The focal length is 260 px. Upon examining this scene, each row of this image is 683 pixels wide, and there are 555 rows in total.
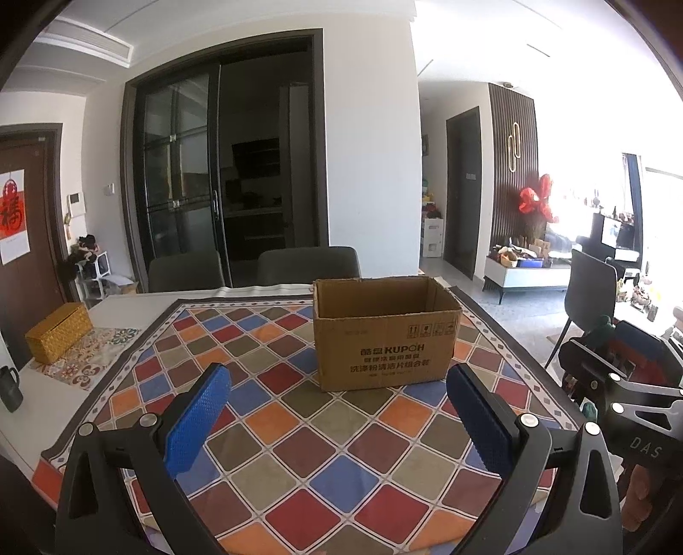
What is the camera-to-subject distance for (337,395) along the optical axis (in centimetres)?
41.5

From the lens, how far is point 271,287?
877mm

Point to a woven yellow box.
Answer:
(58, 333)

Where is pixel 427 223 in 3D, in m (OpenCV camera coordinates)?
(1.272, -0.960, 3.537)

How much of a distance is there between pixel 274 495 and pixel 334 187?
1495mm

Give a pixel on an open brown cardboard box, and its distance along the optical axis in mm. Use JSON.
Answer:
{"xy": [384, 337], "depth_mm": 377}

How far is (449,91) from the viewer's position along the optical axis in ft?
7.495

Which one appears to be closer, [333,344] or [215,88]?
[333,344]

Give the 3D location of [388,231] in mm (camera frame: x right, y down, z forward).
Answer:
(314, -370, 1593)

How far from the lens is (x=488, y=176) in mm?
2236

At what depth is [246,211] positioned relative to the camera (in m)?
2.824

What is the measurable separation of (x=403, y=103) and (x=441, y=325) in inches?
59.65

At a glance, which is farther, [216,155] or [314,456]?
[216,155]

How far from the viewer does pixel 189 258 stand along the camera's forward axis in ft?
3.145

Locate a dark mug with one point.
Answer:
(10,387)

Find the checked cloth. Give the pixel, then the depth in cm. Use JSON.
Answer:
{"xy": [299, 448], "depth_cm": 31.6}

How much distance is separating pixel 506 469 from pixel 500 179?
9.389 ft

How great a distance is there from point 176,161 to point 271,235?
1605 mm

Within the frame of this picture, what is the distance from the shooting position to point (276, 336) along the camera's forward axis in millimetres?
591

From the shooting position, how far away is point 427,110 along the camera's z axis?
3.199 meters

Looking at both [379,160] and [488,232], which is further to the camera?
[488,232]
